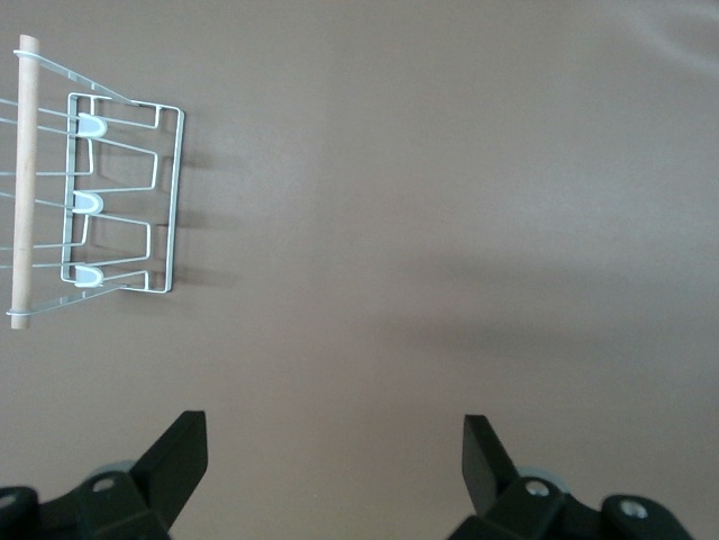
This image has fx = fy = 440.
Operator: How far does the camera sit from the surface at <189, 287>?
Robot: 55 cm.
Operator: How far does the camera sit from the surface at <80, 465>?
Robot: 58 cm.
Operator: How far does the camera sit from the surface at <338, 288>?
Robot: 55 cm.
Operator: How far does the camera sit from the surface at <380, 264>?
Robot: 55 cm.
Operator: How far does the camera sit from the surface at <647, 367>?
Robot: 58 cm.
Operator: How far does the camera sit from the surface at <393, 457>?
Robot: 59 cm.
